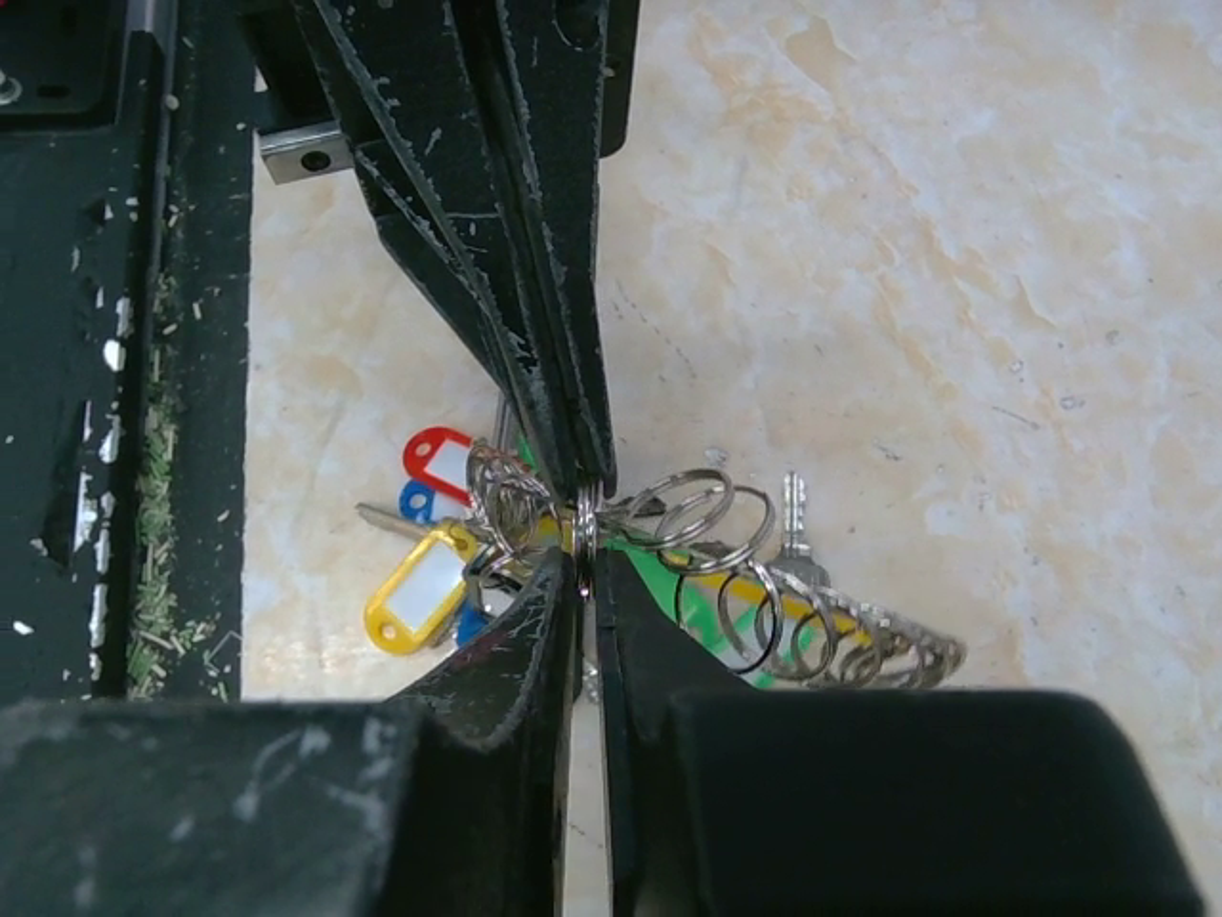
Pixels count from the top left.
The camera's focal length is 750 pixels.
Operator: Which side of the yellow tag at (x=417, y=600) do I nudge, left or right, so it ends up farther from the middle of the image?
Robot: Right.
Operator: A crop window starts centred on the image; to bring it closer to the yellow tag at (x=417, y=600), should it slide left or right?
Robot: Left.
